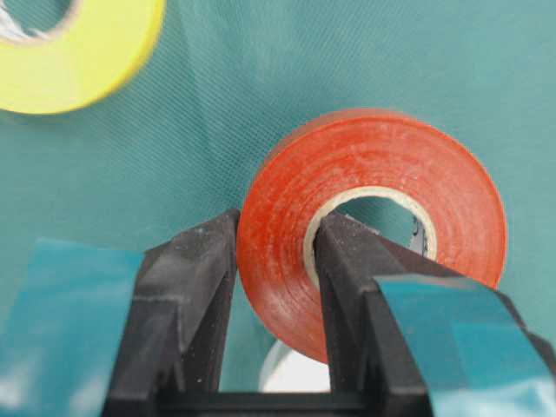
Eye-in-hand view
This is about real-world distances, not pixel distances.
Prompt: So how far is the spot at (x=473, y=386) from the spot at (x=290, y=28)? A rough figure will do.
Response: Looks like 6 in.

Prompt: So how far is the spot at (x=380, y=164) from the spot at (x=126, y=178)? A rough figure will do.
Response: Looks like 4 in.

Prompt: So how far is the spot at (x=245, y=29) from the spot at (x=22, y=97)? A rough figure will do.
Response: Looks like 3 in.

Prompt: What's the camera depth reading for the spot at (x=301, y=297)? A rough figure will do.
Response: 6 in or so.

Prompt: From where the camera is, is the spot at (x=380, y=164) the more distant one compared to the spot at (x=126, y=178)? Yes or no?
Response: No.

Prompt: As seen in the photo, which lies farther from the camera: the spot at (x=473, y=386) or the spot at (x=290, y=28)?
Response: The spot at (x=290, y=28) is farther.

